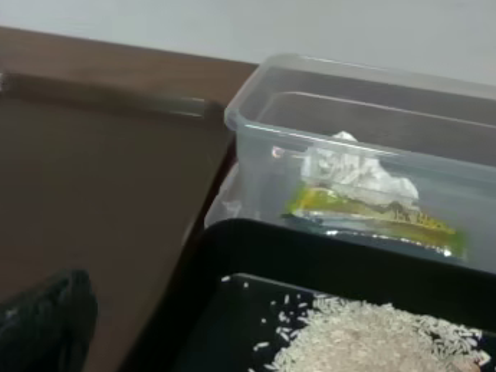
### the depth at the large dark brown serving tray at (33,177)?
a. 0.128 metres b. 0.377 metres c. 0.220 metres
b.

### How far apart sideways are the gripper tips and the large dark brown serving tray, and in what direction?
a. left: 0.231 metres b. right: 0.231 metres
a.

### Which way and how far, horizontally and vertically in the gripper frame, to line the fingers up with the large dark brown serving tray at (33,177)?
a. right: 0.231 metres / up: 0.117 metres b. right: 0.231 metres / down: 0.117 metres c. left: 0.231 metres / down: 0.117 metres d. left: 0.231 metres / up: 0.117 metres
c.

